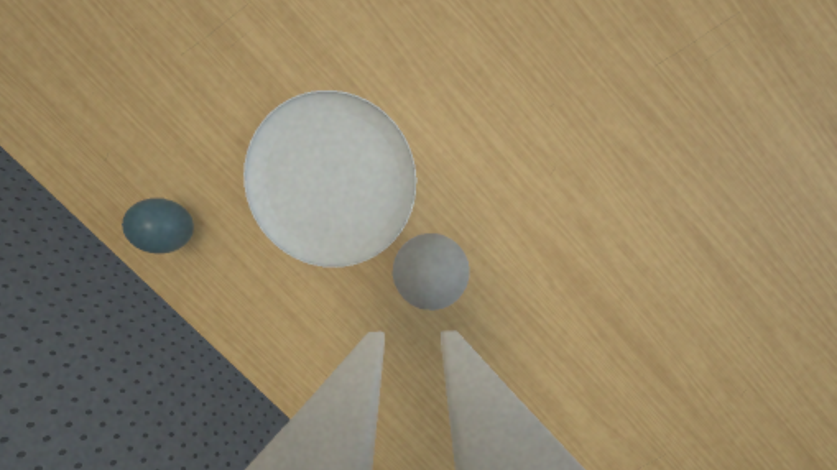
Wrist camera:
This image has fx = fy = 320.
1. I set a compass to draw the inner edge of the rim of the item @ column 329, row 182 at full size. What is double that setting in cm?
13.3cm
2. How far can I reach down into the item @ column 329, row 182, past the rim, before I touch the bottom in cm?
0.8cm
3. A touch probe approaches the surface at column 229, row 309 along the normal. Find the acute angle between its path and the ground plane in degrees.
90°
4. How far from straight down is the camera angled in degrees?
6°
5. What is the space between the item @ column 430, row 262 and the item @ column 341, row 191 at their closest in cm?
1.1cm
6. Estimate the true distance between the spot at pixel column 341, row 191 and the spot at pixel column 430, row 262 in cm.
9.9cm
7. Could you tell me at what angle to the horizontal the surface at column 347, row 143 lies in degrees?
0°
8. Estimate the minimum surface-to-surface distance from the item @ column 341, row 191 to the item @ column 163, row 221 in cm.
4.6cm
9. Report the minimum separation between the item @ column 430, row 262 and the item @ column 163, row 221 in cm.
16.0cm
